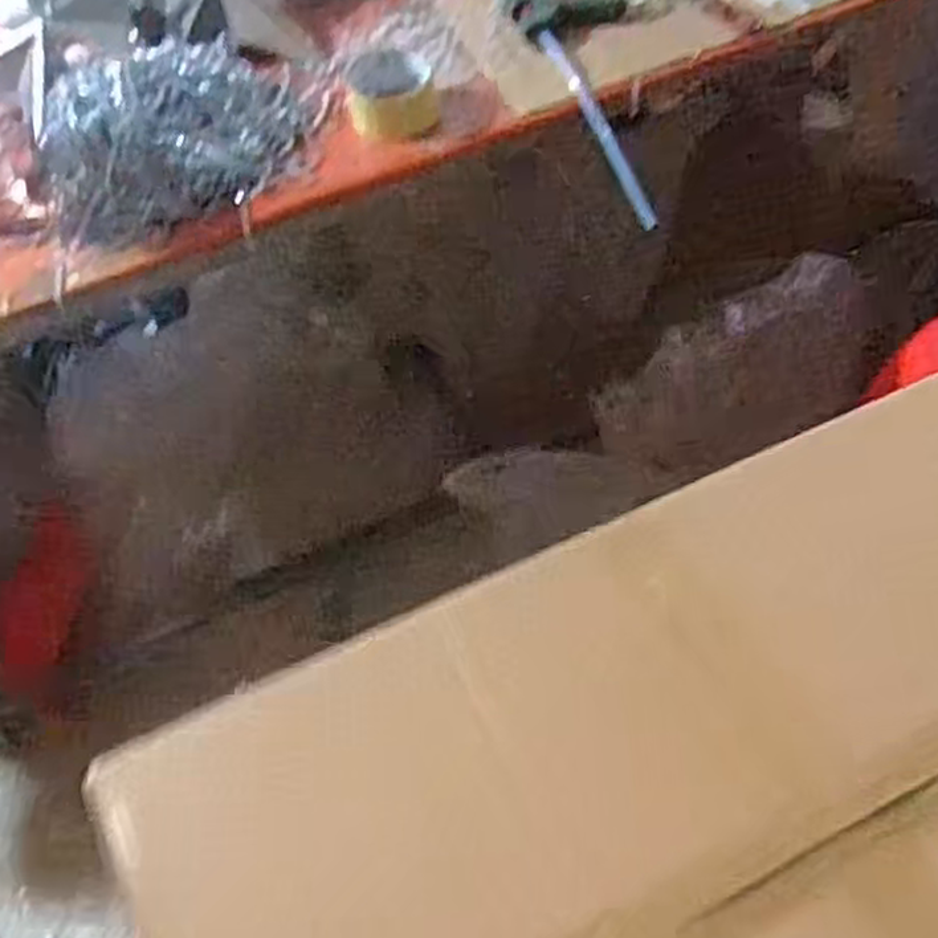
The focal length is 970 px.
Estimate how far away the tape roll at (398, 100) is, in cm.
93.8
